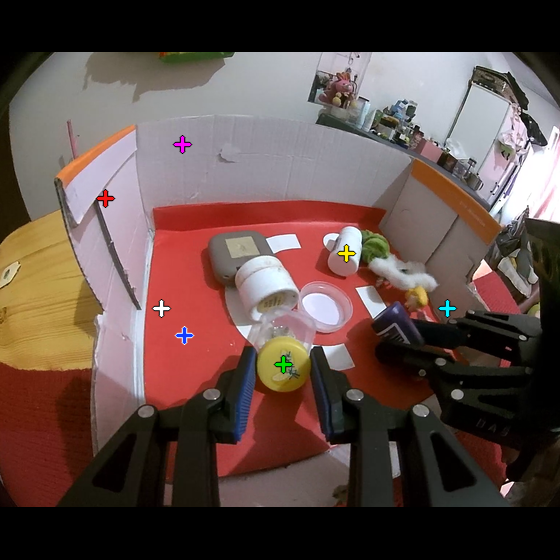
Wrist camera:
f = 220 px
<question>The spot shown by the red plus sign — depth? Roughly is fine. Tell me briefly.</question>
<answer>Close to 81 millimetres.</answer>
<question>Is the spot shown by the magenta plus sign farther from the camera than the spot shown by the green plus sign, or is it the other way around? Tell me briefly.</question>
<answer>The spot shown by the magenta plus sign is farther.</answer>
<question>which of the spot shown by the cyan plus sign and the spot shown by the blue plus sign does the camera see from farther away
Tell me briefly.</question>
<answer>The spot shown by the cyan plus sign.</answer>
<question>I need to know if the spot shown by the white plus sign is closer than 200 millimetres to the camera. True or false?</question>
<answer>true</answer>
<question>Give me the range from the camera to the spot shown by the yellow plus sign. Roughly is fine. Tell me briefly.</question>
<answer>About 179 millimetres.</answer>
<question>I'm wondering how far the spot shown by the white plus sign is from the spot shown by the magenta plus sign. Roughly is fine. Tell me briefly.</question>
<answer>Roughly 124 millimetres in a straight line.</answer>
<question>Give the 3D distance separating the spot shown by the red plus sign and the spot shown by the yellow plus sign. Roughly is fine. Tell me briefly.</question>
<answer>About 174 millimetres.</answer>
